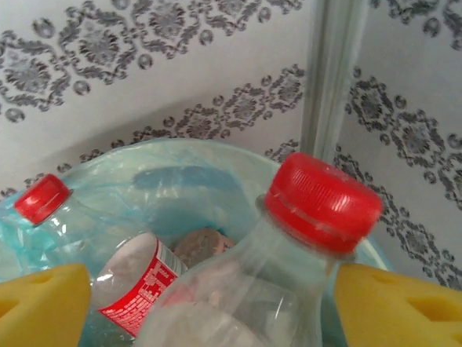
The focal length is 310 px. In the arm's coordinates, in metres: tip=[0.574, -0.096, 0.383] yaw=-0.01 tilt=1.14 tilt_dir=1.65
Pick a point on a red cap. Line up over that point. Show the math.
Red cap: pixel (322, 203)
Where the gripper would land: (214, 280)
Offset right in the picture ≈ 0.033 m
Offset up in the picture ≈ 0.011 m
Picture right, in the arm's axes = (cos(yaw), sin(yaw)) = (cos(-0.01), sin(-0.01)) = (1.000, -0.010)
Picture up, in the arm's axes = (-sin(yaw), cos(yaw)) = (0.010, 1.000)
Move = offset right × picture right + offset up × picture up = 0.033 × (1.000, -0.010) + 0.011 × (0.010, 1.000) = (0.033, 0.011) m
New position = tip + move = (0.574, -0.096) + (0.033, 0.011) = (0.607, -0.085) m
Length of the move = √(0.033² + 0.011²) = 0.035 m
Lined up already (within 0.02 m)? 0.035 ≥ 0.02, so no
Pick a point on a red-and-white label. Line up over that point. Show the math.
Red-and-white label: pixel (144, 283)
Where the gripper would land: (214, 280)
Offset right in the picture ≈ -0.062 m
Offset up in the picture ≈ 0.031 m
Picture right, in the arm's axes = (cos(yaw), sin(yaw)) = (cos(-0.01), sin(-0.01)) = (1.000, -0.010)
Picture up, in the arm's axes = (-sin(yaw), cos(yaw)) = (0.010, 1.000)
Move = offset right × picture right + offset up × picture up = -0.062 × (1.000, -0.010) + 0.031 × (0.010, 1.000) = (-0.062, 0.032) m
New position = tip + move = (0.574, -0.096) + (-0.062, 0.032) = (0.512, -0.064) m
Length of the move = √((-0.062)² + 0.032²) = 0.070 m
Lined up already (within 0.02 m)? 0.070 ≥ 0.02, so no
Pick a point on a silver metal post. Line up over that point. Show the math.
Silver metal post: pixel (336, 56)
Where the gripper would land: (214, 280)
Offset right in the picture ≈ 0.115 m
Offset up in the picture ≈ 0.259 m
Picture right, in the arm's axes = (cos(yaw), sin(yaw)) = (cos(-0.01), sin(-0.01)) = (1.000, -0.010)
Picture up, in the arm's axes = (-sin(yaw), cos(yaw)) = (0.010, 1.000)
Move = offset right × picture right + offset up × picture up = 0.115 × (1.000, -0.010) + 0.259 × (0.010, 1.000) = (0.118, 0.258) m
New position = tip + move = (0.574, -0.096) + (0.118, 0.258) = (0.692, 0.162) m
Length of the move = √(0.118² + 0.258²) = 0.284 m
Lined up already (within 0.02 m)? 0.284 ≥ 0.02, so no
